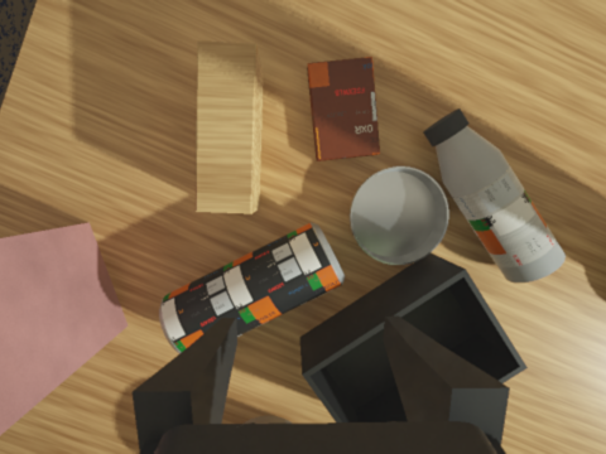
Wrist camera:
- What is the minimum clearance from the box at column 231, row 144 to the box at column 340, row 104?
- Around 3.5 cm.
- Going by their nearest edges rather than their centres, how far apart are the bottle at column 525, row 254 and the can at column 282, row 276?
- Around 10.1 cm.
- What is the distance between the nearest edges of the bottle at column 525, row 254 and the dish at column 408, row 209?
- Around 0.5 cm.
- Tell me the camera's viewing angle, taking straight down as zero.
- Around 7°.
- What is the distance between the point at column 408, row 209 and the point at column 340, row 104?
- Around 10.1 cm.
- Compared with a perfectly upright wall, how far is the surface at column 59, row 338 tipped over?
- Around 0°.
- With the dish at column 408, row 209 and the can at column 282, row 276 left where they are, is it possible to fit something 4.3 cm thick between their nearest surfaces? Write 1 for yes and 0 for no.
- 0
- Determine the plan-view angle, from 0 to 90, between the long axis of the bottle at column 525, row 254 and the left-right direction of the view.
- Around 55°.
